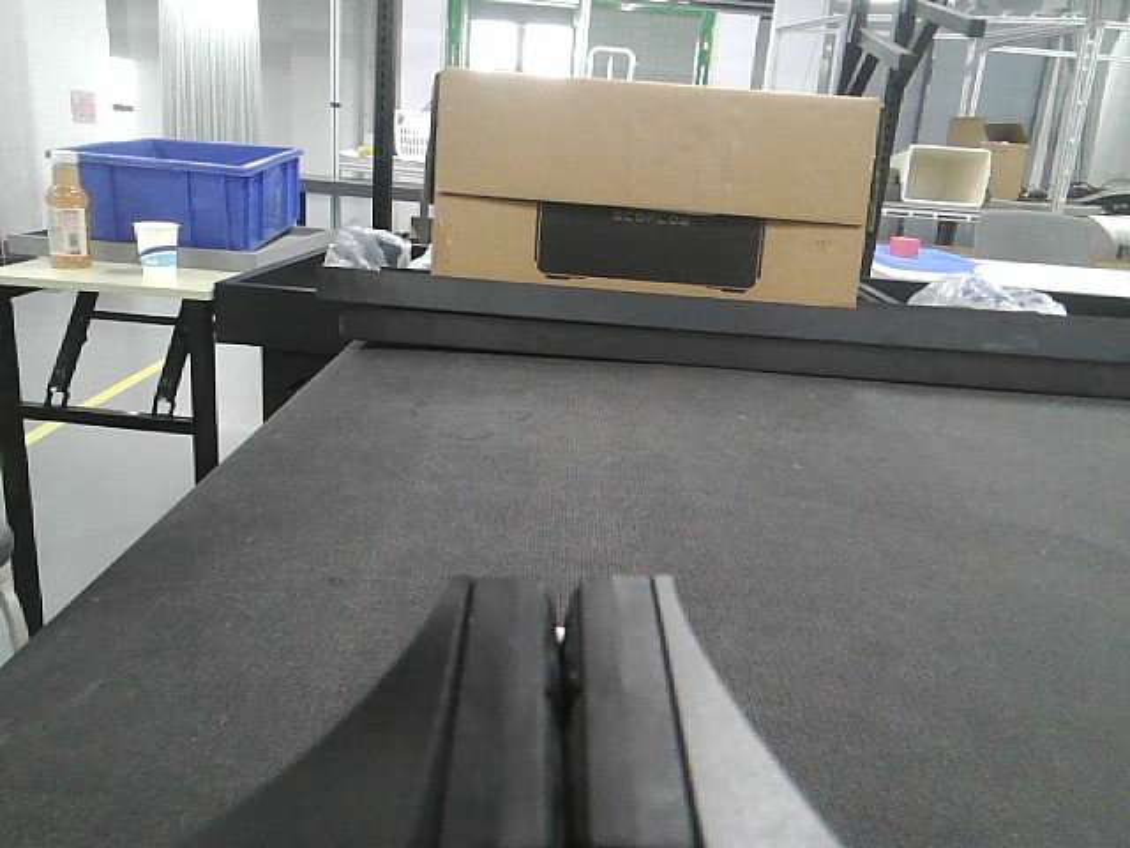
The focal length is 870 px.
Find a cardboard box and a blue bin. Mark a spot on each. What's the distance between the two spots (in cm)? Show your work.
Cardboard box: at (597, 184), depth ≈ 93.6 cm
Blue bin: at (230, 195), depth ≈ 148.5 cm
Difference in the image plane ≈ 59.8 cm
Depth difference = 148.5 − 93.6 = 54.9 cm
Total distance = √(difference in the image plane² + depth difference²) = √(59.8² + 54.9²) = 81.2 cm
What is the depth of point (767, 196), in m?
0.947
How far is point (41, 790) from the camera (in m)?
0.321
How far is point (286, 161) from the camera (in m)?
1.698
